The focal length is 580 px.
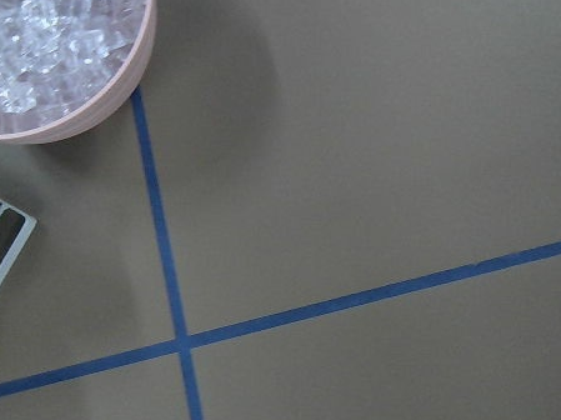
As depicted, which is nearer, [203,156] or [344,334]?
[344,334]

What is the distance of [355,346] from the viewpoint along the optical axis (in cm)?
43.8

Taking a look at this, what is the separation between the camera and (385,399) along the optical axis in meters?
0.430

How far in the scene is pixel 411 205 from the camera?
450mm

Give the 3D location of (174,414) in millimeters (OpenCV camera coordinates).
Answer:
(-80, 154, 440)

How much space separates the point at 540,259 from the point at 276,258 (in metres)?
0.200

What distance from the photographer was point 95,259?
18.18 inches

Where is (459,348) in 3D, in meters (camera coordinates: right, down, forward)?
(0.133, 0.103, 0.432)

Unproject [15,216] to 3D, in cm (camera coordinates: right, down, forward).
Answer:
(-21.1, 0.5, 46.8)

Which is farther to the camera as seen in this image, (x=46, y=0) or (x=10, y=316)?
(x=10, y=316)

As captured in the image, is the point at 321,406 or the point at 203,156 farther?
the point at 203,156

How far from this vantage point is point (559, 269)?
1.426ft

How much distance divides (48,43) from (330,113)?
0.218 metres

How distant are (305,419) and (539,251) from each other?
21.7cm

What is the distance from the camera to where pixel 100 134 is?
1.563 feet

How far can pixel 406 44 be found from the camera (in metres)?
0.470

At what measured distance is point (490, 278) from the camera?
1.436ft

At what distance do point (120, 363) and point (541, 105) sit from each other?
0.384m

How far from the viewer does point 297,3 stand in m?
0.482

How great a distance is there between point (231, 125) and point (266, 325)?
161 mm

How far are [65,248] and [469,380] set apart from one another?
0.327 meters
